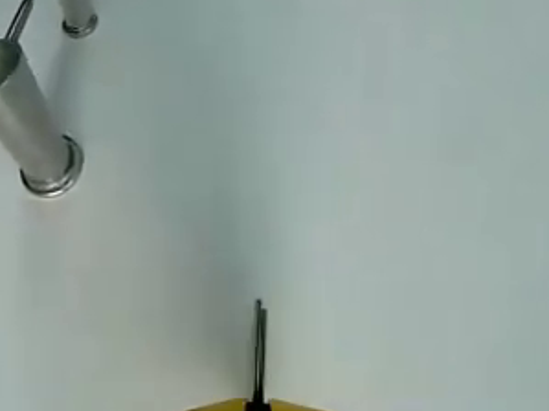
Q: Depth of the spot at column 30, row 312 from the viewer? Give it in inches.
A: The camera is 4.5 in from the spot at column 30, row 312.
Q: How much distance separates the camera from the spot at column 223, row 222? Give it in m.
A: I'd estimate 0.141 m.
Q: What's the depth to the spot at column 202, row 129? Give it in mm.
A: Close to 153 mm.
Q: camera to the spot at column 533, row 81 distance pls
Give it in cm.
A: Maybe 22.8 cm.
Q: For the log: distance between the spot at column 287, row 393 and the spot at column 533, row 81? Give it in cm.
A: That's roughly 26.4 cm.
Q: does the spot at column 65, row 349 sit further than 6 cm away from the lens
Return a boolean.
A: true
